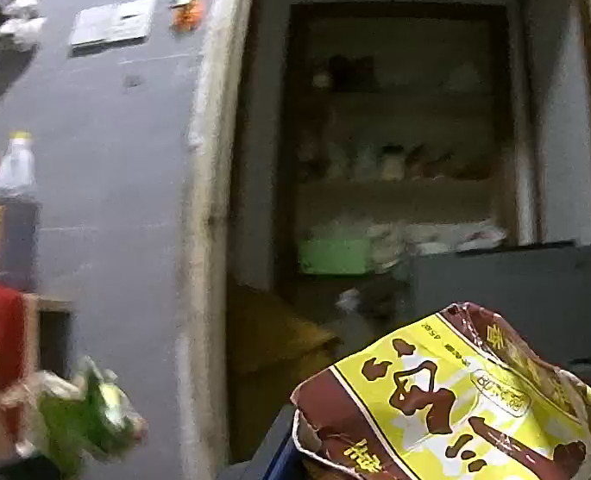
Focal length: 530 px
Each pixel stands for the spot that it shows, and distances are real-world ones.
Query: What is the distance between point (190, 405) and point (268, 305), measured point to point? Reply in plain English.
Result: I'd say 0.99 m.
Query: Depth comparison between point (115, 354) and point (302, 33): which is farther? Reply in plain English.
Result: It's point (302, 33).
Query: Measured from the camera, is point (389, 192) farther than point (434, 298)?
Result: yes
